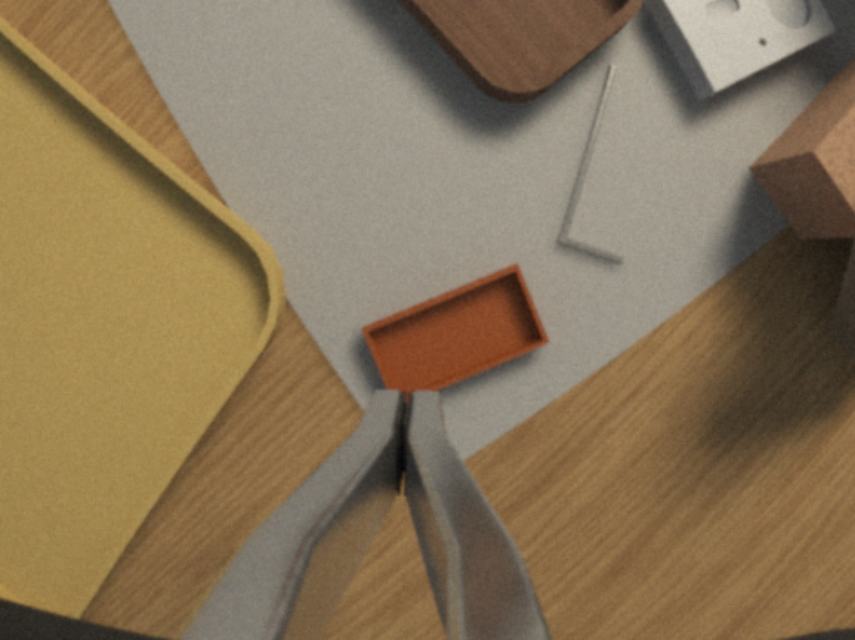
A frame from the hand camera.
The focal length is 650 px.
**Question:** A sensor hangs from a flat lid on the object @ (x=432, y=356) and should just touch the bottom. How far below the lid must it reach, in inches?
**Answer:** 0.3

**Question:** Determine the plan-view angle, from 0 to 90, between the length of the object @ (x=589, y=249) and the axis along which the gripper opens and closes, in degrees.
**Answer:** 73

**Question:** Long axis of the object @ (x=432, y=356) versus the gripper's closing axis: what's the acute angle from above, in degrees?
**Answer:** 24

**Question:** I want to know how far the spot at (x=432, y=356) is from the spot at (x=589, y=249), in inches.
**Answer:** 3.1

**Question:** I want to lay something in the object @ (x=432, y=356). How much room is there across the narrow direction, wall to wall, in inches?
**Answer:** 1.2

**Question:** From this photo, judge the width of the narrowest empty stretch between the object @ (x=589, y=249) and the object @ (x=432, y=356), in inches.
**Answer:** 0.8

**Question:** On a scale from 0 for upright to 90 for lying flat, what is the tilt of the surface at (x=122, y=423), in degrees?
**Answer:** 90

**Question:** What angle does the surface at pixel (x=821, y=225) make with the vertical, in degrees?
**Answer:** 0

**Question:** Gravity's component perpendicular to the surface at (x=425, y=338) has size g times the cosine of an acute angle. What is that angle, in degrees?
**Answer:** 0

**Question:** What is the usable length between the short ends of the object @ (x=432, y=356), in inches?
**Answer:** 2.5

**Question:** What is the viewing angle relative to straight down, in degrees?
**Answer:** 6

